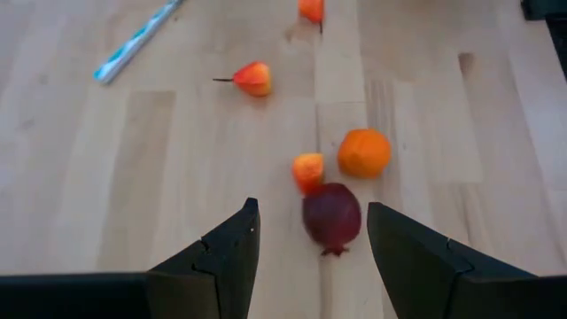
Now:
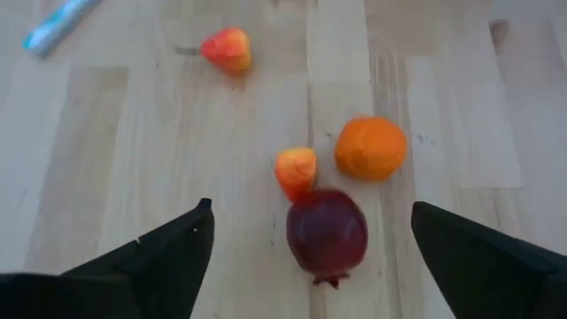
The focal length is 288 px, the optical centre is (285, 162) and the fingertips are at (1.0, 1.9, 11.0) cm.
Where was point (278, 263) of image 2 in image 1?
[295, 241]
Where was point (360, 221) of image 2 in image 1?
[356, 207]
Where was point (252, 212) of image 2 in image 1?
[274, 202]
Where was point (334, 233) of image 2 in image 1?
[336, 214]
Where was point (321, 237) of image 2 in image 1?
[326, 219]
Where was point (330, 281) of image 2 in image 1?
[335, 253]
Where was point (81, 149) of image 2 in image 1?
[140, 155]
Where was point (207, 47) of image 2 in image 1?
[238, 77]
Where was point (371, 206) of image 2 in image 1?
[366, 198]
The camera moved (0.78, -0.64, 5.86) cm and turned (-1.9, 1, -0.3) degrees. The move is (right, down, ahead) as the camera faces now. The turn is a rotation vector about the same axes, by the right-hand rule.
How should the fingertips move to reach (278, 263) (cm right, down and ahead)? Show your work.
In image 1: (295, 241)
Lens distortion: small
With the camera's turn undone = (295, 241) rotated by (1.9, -1, 0.3) degrees = (290, 231)
Parallax in y = 231 - 263 = -32 px
Pixels from centre = 231 - 162 = 69 px
Depth = (focal length * move down - pixels from centre * move ahead) / parallax = (288 * (-0.64) - 69 * 5.86) / (-32) = (-184.32 - 404.34) / (-32) = -588.66 / (-32) = 18.4 cm
Right of the camera = (x - centre x) * depth / focal length = (278 - 285) * 18.4 / 288 = -0.4 cm
Down from the camera = (y - centre y) * depth / focal length = (263 - 162) * 18.4 / 288 = 6.5 cm
Offset = (right, down, depth) - fingertips = (-0.4, 6.5, 18.4) - (1.0, 1.9, 11.0) = (-1.4, 4.6, 7.4) cm
Between the fingers? no
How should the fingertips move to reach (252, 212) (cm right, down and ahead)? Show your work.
In image 1: (274, 202)
Lens distortion: small
With the camera's turn undone = (274, 202) rotated by (1.9, -1, 0.3) degrees = (269, 192)
Parallax in y = 192 - 212 = -20 px
Pixels from centre = 192 - 162 = 30 px
Depth = (focal length * move down - pixels from centre * move ahead) / parallax = (288 * (-0.64) - 30 * 5.86) / (-20) = (-184.32 - 175.8) / (-20) = -360.12 / (-20) = 18.0 cm
Right of the camera = (x - centre x) * depth / focal length = (252 - 285) * 18.0 / 288 = -2.1 cm
Down from the camera = (y - centre y) * depth / focal length = (212 - 162) * 18.0 / 288 = 3.1 cm
Offset = (right, down, depth) - fingertips = (-2.1, 3.1, 18.0) - (1.0, 1.9, 11.0) = (-3.1, 1.2, 7.0) cm
Between the fingers? no
